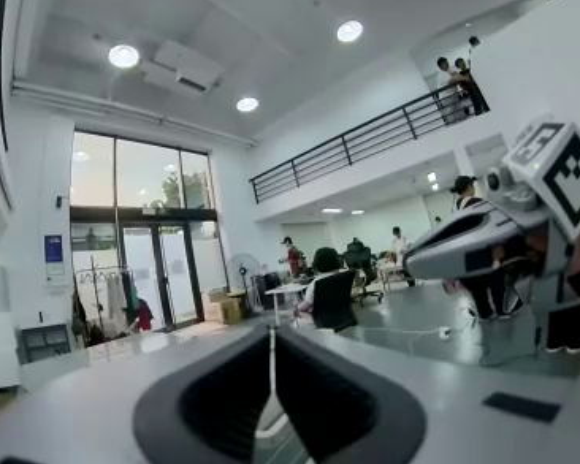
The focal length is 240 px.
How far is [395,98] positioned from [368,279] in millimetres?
3797

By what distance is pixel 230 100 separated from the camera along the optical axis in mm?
5644

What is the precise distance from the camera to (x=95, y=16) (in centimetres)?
232.0

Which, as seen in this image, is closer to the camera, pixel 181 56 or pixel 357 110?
pixel 181 56

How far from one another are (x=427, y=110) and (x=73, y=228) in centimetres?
703.7

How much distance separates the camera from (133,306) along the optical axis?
351.3cm

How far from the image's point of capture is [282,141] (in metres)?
6.16

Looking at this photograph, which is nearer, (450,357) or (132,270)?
(450,357)

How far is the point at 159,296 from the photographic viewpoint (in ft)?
14.33

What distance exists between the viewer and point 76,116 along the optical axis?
10.425 ft

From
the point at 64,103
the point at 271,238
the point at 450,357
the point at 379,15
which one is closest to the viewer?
the point at 450,357

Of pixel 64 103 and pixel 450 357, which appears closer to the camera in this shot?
pixel 450 357

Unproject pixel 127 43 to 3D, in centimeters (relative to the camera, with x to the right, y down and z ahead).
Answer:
(-303.1, -352.4, 309.9)

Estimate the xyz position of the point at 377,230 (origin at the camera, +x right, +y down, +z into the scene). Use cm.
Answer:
(245.9, -2.3, 652.5)

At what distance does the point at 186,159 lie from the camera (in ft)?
18.40

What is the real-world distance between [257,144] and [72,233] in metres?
5.20

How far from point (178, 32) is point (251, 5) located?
1515mm

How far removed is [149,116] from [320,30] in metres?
4.17

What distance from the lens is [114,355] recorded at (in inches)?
52.83

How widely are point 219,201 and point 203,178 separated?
32.38 inches

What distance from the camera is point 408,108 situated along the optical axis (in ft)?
14.35

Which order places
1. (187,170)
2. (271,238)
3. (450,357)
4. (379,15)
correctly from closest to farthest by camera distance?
(450,357) → (379,15) → (187,170) → (271,238)

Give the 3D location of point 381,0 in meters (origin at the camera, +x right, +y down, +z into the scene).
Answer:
(1.973, -4.650, 3.462)
